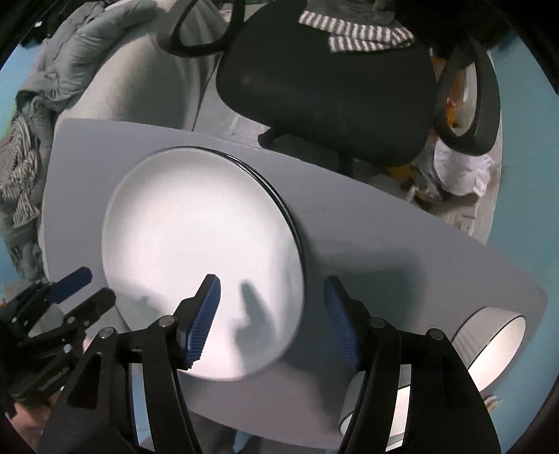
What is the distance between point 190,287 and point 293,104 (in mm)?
348

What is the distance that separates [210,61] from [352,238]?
1.01m

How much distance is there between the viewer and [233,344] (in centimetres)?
14.9

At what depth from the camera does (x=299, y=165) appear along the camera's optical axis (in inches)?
6.02

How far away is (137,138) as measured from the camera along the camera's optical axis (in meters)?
0.17

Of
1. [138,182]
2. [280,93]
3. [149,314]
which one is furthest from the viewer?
[280,93]

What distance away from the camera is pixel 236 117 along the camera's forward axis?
0.81 metres

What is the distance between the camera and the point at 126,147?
17.7 cm

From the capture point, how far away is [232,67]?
35.0cm

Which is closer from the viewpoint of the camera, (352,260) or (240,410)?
(352,260)

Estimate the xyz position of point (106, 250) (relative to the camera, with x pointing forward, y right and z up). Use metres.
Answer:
(0.145, -0.143, -0.020)

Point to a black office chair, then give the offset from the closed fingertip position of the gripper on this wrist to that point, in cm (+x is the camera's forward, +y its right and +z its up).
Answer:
(324,94), offset (20.6, 9.8, 28.3)

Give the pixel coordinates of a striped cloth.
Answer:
[363, 33]

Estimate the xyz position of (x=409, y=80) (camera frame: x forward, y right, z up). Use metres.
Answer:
(0.291, 0.279, 0.296)

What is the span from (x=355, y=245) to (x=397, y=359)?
0.356 feet

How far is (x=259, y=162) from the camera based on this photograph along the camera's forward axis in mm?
158

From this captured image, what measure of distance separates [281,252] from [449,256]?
15.3 centimetres

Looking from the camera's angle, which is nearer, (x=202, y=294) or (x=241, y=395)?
(x=202, y=294)

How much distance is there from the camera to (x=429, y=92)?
0.28 m
